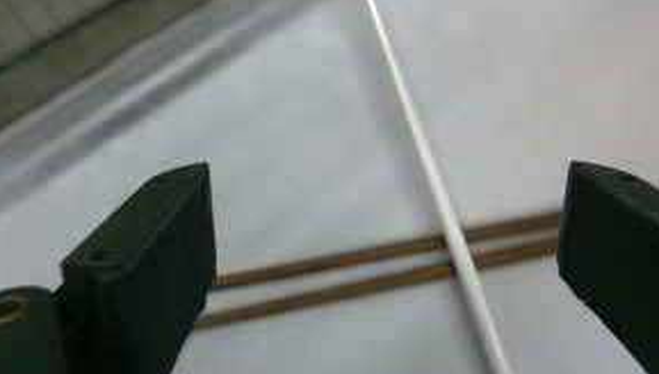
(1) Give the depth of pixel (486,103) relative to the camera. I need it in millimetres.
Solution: About 193mm.
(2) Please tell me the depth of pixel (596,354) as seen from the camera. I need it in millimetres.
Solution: About 181mm.
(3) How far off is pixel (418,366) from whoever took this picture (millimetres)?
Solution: About 175mm.
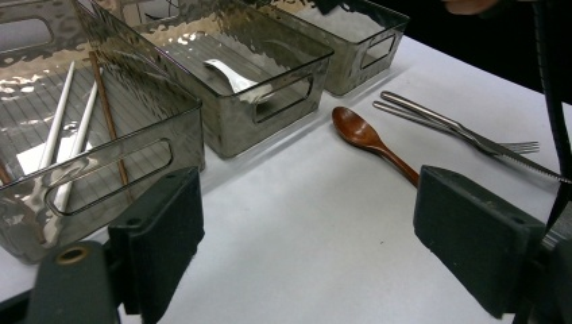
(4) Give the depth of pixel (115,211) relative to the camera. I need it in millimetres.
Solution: About 224mm.
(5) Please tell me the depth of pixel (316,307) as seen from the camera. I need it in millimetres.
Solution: About 209mm.
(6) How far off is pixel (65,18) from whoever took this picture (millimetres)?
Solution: About 339mm.
